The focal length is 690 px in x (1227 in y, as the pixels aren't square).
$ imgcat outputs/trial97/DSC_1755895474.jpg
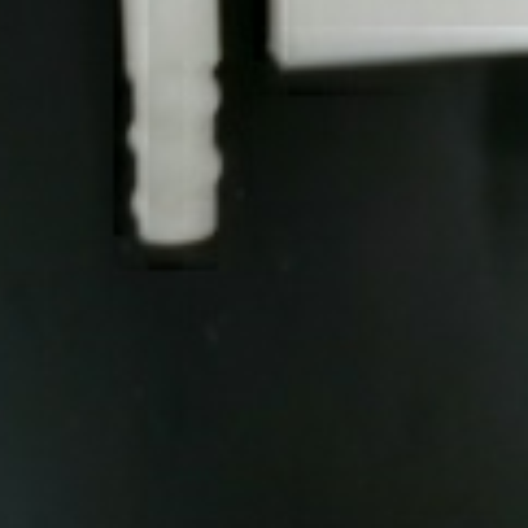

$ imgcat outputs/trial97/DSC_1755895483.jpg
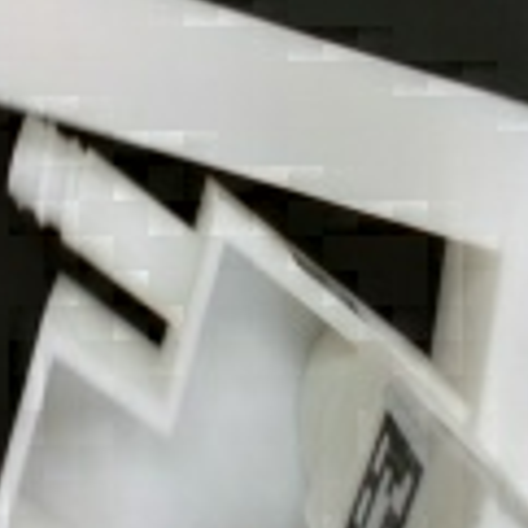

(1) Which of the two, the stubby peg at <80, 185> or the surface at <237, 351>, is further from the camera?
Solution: The surface at <237, 351>
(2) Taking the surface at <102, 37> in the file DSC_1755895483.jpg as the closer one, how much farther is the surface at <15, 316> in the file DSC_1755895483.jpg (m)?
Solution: 0.033 m
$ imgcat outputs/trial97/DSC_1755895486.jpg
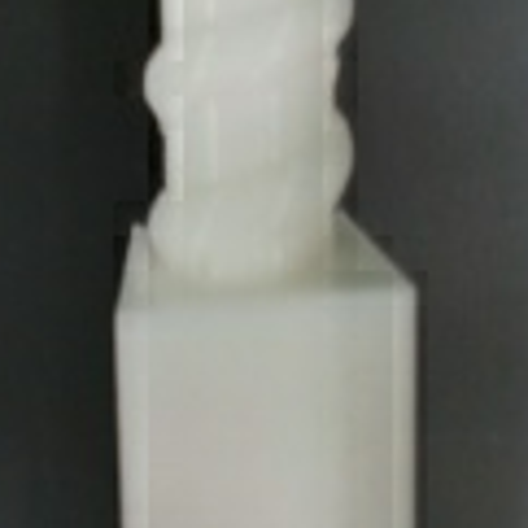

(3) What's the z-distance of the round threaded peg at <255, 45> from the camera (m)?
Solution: 0.068 m
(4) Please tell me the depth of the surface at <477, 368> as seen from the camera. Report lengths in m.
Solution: 0.111 m
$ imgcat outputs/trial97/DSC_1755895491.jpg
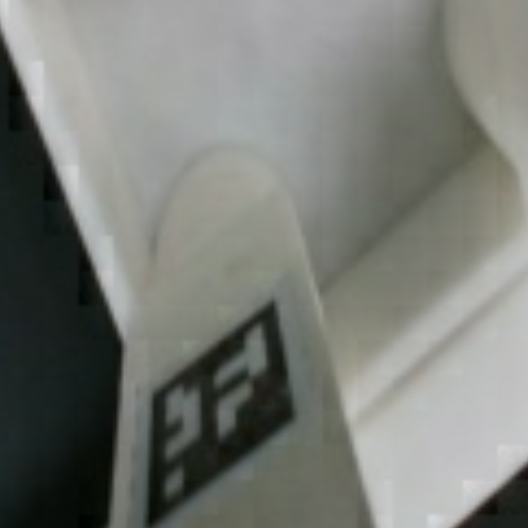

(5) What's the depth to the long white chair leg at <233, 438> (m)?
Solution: 0.087 m
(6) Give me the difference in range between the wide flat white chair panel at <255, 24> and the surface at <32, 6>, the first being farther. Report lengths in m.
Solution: 0.026 m
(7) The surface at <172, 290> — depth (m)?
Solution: 0.118 m
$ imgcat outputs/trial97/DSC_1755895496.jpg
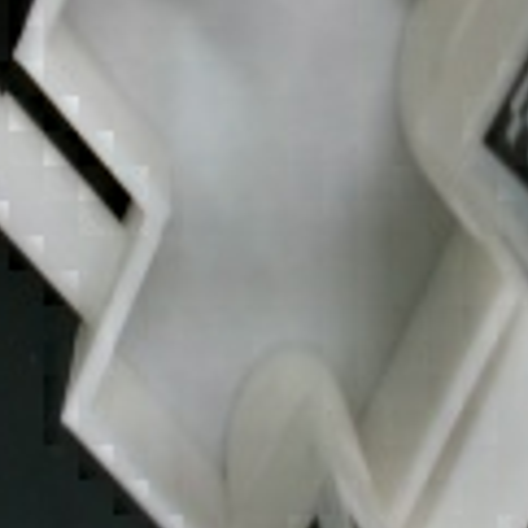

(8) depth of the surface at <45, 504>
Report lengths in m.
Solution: 0.176 m
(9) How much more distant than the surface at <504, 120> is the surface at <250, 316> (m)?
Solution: 0.054 m
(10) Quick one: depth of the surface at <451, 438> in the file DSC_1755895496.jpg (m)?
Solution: 0.157 m
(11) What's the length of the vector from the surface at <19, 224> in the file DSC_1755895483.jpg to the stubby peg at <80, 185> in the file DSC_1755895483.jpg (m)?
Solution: 0.028 m
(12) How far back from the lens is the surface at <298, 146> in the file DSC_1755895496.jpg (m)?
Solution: 0.166 m
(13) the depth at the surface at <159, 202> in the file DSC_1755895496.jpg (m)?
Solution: 0.138 m
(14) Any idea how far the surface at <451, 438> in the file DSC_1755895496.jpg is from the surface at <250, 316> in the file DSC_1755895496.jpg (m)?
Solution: 0.050 m
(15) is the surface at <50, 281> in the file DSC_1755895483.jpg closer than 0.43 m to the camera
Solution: Yes
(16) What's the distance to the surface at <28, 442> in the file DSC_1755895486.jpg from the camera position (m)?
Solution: 0.107 m
